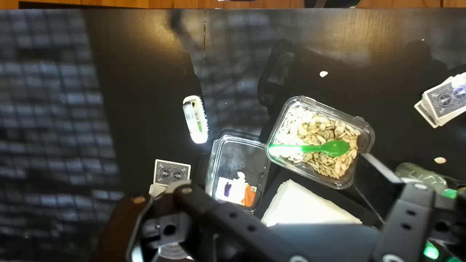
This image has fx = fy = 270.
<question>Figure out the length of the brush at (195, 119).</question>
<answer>0.103 m</answer>
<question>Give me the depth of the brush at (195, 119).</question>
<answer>0.539 m</answer>
